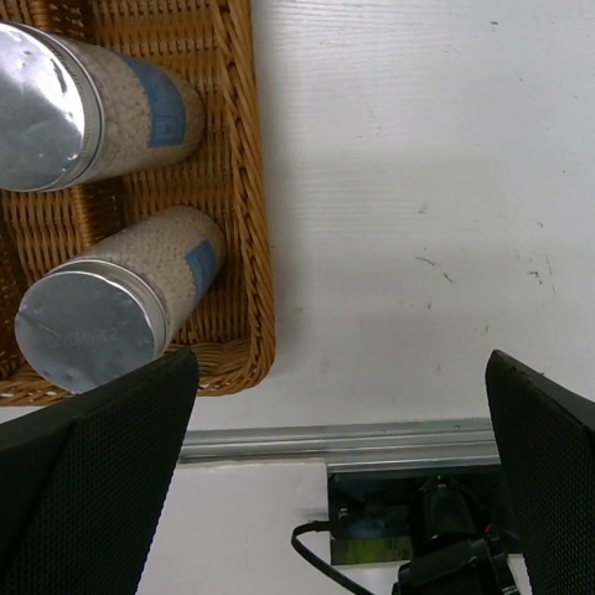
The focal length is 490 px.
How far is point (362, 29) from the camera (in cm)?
30.4
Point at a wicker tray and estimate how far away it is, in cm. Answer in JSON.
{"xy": [17, 234], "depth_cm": 33.2}
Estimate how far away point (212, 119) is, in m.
0.31
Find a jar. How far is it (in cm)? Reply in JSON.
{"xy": [65, 112], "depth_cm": 17.1}
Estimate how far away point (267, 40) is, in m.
0.30
